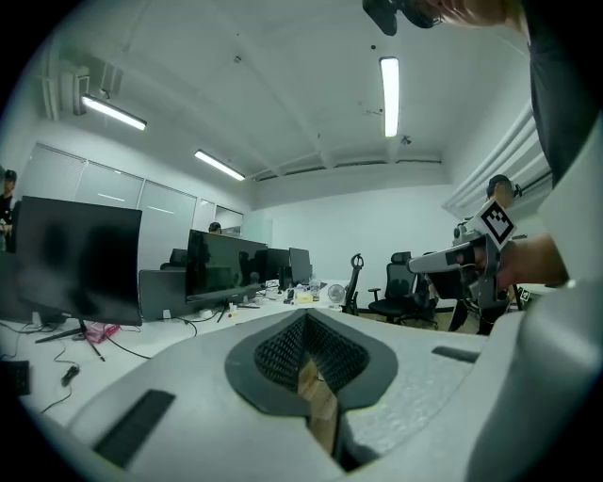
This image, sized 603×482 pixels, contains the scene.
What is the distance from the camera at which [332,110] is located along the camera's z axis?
191.5cm

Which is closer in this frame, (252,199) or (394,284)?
(394,284)

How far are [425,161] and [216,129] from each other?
4.700 meters

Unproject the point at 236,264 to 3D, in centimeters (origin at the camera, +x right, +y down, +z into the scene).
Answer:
(-41.6, 15.6, 85.0)

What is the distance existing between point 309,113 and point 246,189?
9.375 ft

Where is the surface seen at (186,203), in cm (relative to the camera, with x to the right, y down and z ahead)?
(-246.5, -75.8, 248.3)

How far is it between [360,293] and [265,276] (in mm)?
2244

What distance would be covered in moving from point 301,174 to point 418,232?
3.181m

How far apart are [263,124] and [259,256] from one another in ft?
9.064

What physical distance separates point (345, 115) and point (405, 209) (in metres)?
2.146

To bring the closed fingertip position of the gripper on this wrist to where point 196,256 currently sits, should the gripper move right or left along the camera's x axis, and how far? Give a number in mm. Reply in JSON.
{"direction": "left", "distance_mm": 532}

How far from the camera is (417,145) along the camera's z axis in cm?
226.7

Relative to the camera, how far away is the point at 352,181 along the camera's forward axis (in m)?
3.129

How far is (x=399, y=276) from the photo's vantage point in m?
1.878

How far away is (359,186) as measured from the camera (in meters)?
3.035

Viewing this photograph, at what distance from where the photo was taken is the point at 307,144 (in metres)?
2.905

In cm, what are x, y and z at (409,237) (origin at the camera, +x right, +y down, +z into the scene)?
(208.6, -3.6, 241.7)

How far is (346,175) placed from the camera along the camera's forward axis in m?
3.224

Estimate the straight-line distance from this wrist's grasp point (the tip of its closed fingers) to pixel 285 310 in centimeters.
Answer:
91.4

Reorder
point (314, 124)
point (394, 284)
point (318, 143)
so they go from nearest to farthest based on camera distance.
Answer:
point (394, 284)
point (314, 124)
point (318, 143)

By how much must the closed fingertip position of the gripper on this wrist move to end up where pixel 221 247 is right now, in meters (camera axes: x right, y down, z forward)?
(-0.467, -0.010, 0.639)

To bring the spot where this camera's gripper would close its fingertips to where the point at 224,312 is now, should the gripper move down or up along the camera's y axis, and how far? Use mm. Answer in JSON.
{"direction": "down", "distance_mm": 394}

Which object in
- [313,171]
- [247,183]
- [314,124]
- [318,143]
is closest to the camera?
[314,124]

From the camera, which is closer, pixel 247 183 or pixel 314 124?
pixel 314 124

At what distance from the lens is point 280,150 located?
122.10 inches

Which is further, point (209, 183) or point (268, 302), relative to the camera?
point (209, 183)

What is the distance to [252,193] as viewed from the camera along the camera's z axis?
4.307 metres
